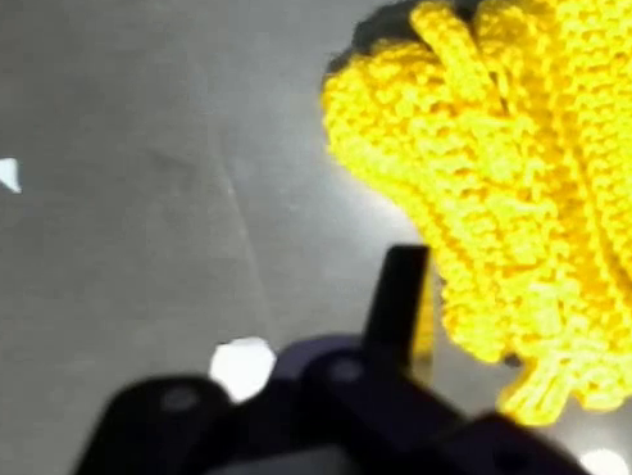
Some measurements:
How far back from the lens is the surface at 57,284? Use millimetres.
Around 422 millimetres.
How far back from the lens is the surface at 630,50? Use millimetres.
Around 338 millimetres.
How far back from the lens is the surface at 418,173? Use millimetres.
Around 365 millimetres.
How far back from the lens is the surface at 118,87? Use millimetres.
Around 390 millimetres.
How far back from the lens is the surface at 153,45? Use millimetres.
Around 383 millimetres.
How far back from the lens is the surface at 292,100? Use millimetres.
Around 383 millimetres.
